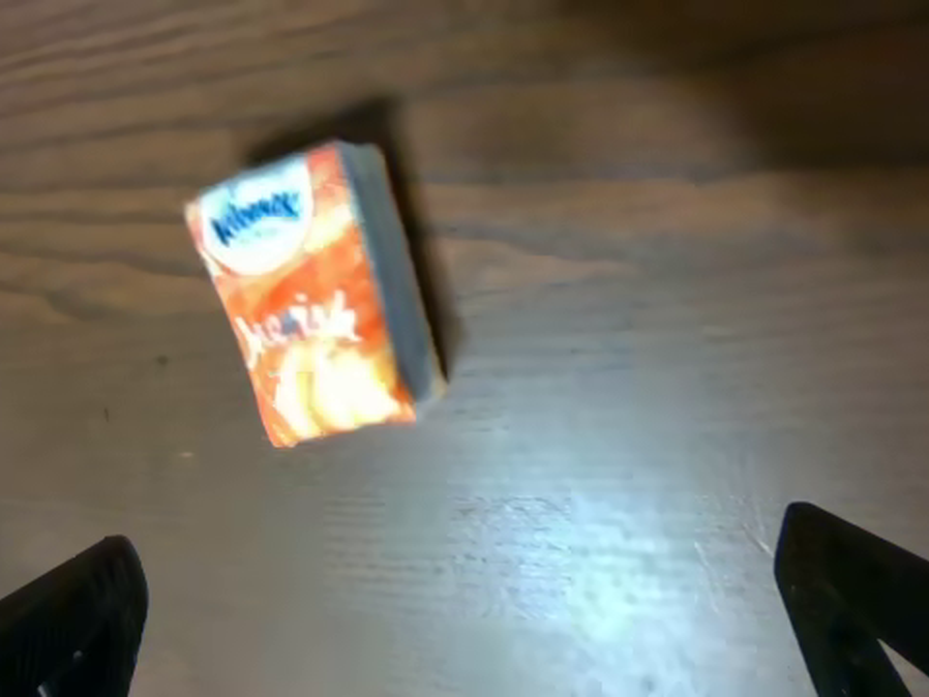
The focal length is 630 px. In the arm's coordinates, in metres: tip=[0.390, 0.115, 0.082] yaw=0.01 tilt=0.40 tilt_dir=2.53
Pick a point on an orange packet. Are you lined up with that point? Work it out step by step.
Orange packet: pixel (295, 225)
Spot straight below the gripper: (547, 405)
Gap right in the image: about -0.059 m
Gap up in the image: about 0.052 m
Image right, in the arm's axes = (cos(yaw), sin(yaw)) = (cos(0.01), sin(0.01)) = (1.000, 0.010)
Image up, in the arm's axes = (-sin(yaw), cos(yaw)) = (-0.010, 1.000)
Move = gap right * image right + gap up * image up = -0.059 * (1.000, 0.010) + 0.052 * (-0.010, 1.000) = (-0.060, 0.051) m
Goal = tip + move = (0.390, 0.115) + (-0.060, 0.051) = (0.330, 0.166) m
Length of the move = sqrt((-0.060)^2 + 0.051^2) = 0.079 m
Lined up (within 0.02 m)? 0.079 >= 0.02, so no
